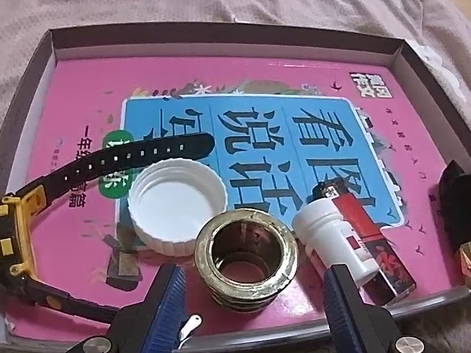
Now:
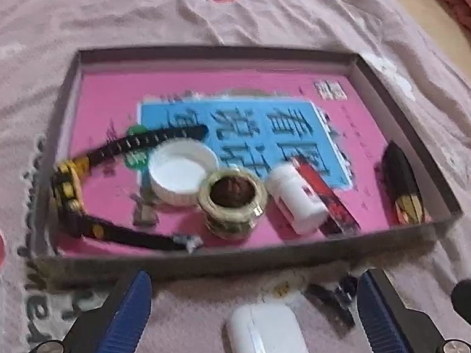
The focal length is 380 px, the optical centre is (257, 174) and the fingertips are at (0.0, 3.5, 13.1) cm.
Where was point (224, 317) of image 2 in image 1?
out of view
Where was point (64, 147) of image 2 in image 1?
[22, 163]
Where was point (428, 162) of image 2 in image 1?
out of view
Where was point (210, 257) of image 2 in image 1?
[215, 344]
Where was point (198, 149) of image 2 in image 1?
[198, 171]
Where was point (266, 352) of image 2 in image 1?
out of view
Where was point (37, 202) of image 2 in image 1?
out of view
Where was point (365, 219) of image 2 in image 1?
[421, 271]
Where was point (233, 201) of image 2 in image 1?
[247, 255]
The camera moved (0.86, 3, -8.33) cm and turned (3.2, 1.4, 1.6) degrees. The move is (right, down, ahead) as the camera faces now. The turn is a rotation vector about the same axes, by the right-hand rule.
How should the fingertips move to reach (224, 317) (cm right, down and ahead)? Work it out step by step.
Match in image 1: out of view, so can't triangulate
Estimated depth ≈ 22.6 cm
Right of the camera ≈ -2.0 cm
Down from the camera ≈ 9.0 cm
From the fingertips = (right, down, depth) - fingertips = (-2.0, 9.0, 22.6) - (0.0, 3.5, 13.1) = (-2.0, 5.5, 9.5) cm
Would closing now pinch that exact spot? no
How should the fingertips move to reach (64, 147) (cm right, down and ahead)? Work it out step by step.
Match in image 1: (22, 163)
Lens distortion: too large to triangulate
Estimated depth ≈ 27.4 cm
Right of the camera ≈ -15.3 cm
Down from the camera ≈ -2.1 cm
From the fingertips = (right, down, depth) - fingertips = (-15.3, -2.1, 27.4) - (0.0, 3.5, 13.1) = (-15.3, -5.6, 14.3) cm
Would closing now pinch that exact spot? no
